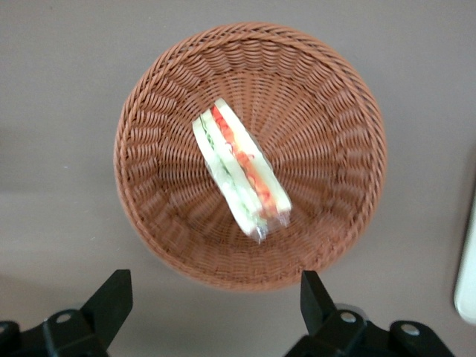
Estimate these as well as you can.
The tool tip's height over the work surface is 21.1 cm.
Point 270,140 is 1.6 cm above the work surface.
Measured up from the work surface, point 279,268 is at 4.2 cm.
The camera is 35.9 cm above the work surface.
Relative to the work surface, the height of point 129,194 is 5.5 cm.
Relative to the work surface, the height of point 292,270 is 4.7 cm.
